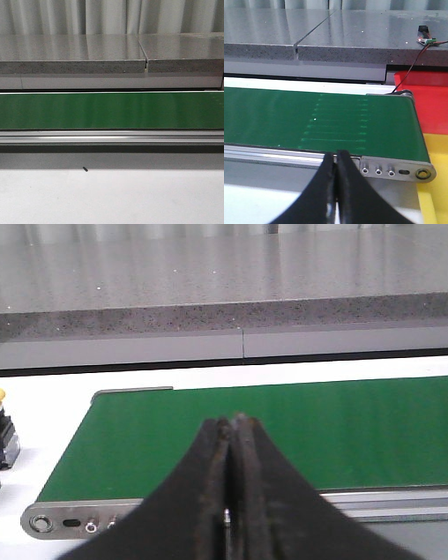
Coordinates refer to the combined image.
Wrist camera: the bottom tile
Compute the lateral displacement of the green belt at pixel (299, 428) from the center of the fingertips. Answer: right 2.4 in
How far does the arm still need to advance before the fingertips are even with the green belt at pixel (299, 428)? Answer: 8.2 in
